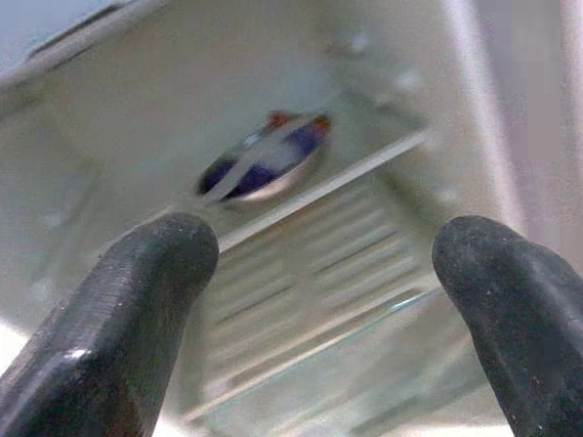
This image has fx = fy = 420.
Could you estimate how far the round dark dish at [262, 158] is from the camera, in mm? Answer: 437
depth check: pixel [556, 325] vs pixel [64, 36], which is farther Answer: pixel [64, 36]
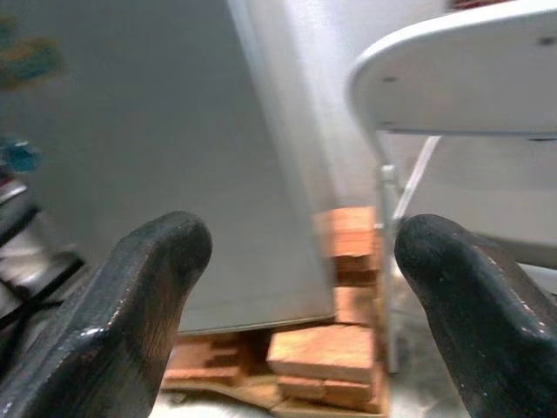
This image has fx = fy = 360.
Could you estimate how far pixel [277, 392] is from the camera, in mm? Answer: 852
depth check: pixel [333, 165] vs pixel [369, 393], which is farther Answer: pixel [333, 165]
